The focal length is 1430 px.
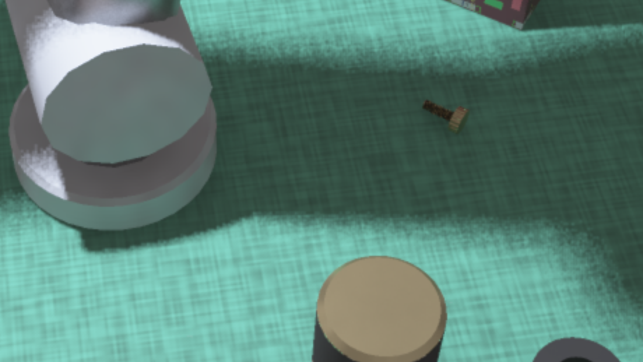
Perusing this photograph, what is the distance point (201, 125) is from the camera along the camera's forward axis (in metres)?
0.989

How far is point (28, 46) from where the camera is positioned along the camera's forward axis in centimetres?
88.9

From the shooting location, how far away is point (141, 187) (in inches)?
37.55

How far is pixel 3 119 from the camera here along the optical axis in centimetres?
102.8

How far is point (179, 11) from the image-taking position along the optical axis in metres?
0.902

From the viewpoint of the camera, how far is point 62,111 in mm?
872

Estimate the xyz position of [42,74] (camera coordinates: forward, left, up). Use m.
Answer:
(0.866, 0.170, 0.065)

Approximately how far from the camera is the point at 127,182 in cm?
95.6

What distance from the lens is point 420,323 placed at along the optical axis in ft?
2.671

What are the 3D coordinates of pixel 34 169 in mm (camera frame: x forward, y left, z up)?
(958, 194, 7)

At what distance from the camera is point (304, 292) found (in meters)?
0.953
